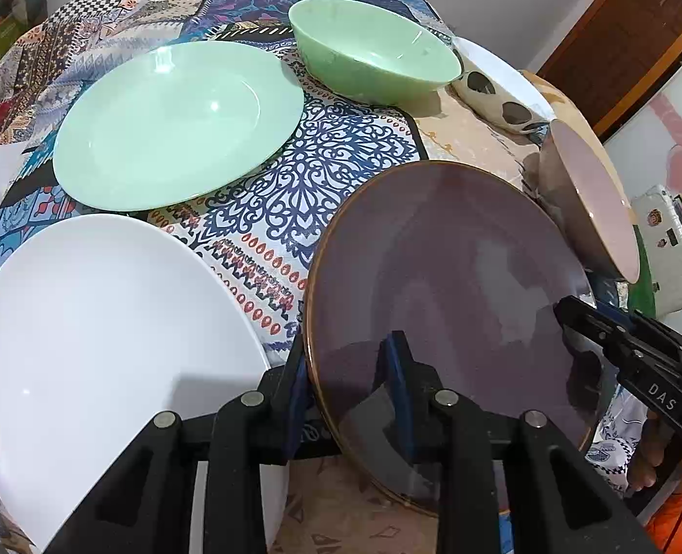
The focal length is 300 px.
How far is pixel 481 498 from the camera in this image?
0.042m

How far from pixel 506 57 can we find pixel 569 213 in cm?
211.6

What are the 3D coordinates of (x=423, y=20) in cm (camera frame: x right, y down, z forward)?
(14.4, -46.0, 37.3)

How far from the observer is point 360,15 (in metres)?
0.190

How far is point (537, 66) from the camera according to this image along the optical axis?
4.470ft

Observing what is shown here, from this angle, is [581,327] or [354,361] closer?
[354,361]

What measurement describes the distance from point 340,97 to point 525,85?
25.0cm

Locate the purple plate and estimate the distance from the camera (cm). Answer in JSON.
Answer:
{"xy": [448, 283], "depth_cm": 14.1}

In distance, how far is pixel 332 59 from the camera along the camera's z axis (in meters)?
0.145

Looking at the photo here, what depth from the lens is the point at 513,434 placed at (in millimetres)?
63

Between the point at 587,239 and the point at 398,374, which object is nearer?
the point at 398,374

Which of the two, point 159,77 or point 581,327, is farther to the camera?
point 159,77

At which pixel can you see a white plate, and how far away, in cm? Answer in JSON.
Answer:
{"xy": [98, 332], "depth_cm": 9.7}

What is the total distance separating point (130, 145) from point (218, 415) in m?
0.167

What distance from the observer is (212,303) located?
11.0cm

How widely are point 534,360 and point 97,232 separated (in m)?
0.234

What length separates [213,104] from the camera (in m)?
0.166

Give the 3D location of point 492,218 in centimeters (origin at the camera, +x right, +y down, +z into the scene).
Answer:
(9.0, -3.5, 16.1)

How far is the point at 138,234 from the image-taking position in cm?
10.9
